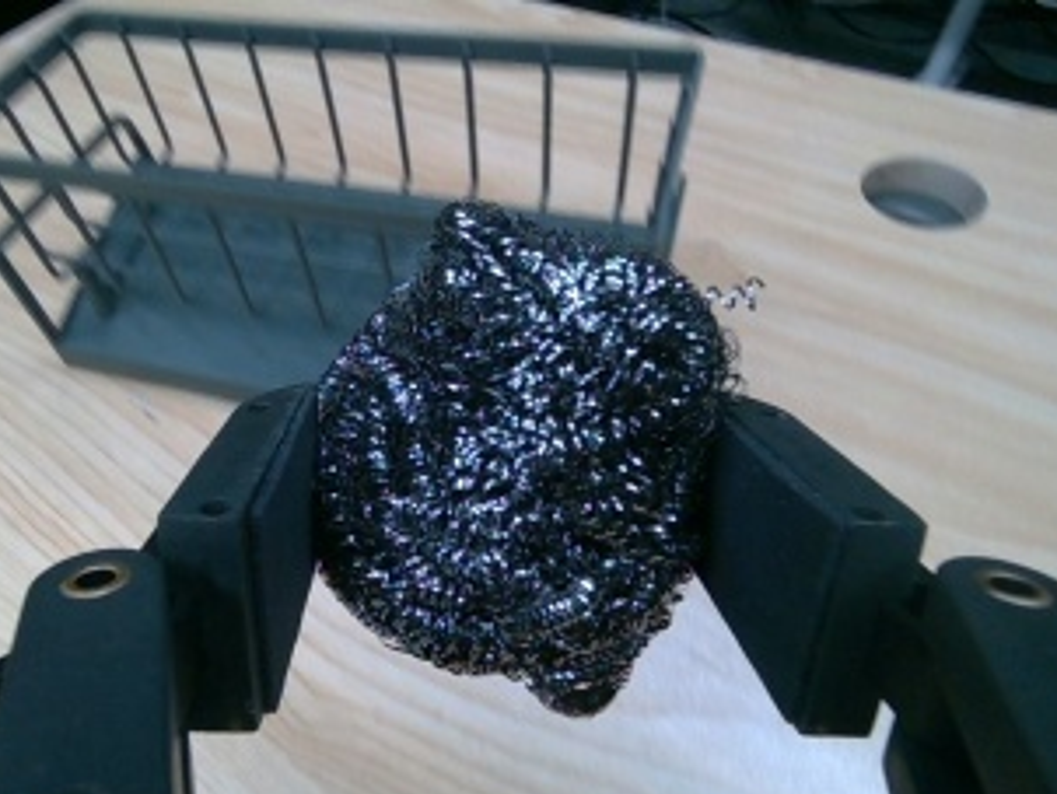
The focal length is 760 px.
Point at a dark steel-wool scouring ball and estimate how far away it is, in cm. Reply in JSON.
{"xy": [530, 383], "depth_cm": 8.9}
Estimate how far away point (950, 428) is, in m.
0.26
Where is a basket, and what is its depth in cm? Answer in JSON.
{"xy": [159, 264], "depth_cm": 30.4}
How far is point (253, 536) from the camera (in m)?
0.07
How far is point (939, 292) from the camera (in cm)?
29.6
